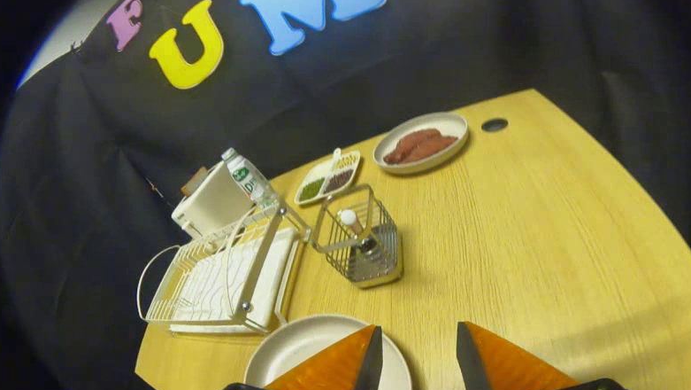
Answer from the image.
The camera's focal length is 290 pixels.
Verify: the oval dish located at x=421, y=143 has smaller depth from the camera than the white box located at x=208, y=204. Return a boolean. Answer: True
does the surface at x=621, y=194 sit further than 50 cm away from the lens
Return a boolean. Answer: False
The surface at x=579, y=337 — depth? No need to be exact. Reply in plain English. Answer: Seen from the camera, the surface at x=579, y=337 lies at a depth of 15 cm.
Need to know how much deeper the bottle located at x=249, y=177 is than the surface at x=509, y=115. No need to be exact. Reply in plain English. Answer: With the surface at x=509, y=115 set to zero depth, the bottle located at x=249, y=177 sits at 12 cm.
